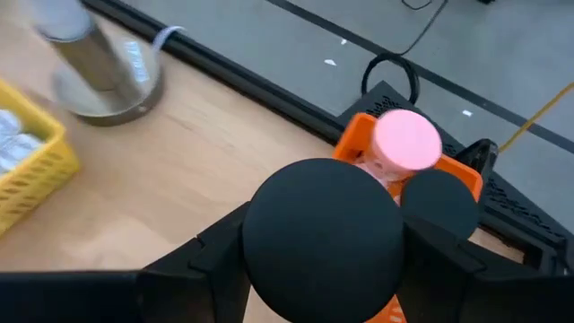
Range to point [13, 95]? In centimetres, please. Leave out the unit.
21.8
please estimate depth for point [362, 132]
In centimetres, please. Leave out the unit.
24.4
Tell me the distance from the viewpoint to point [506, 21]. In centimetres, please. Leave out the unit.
175.8
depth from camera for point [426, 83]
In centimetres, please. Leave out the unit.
148.6
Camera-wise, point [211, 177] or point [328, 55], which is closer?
point [211, 177]
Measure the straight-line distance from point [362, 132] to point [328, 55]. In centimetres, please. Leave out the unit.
137.0
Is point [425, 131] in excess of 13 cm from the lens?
yes
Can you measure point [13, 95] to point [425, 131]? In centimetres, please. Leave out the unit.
30.1
